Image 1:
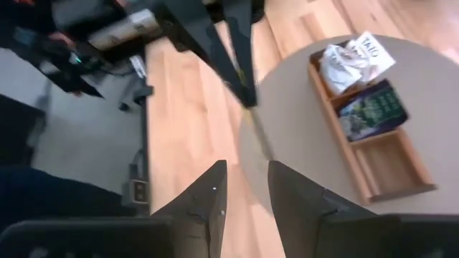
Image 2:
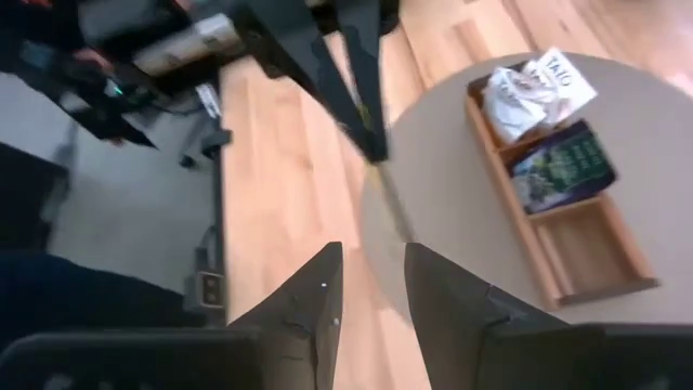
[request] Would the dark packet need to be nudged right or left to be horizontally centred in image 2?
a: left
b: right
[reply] a
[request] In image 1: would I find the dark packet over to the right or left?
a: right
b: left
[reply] a
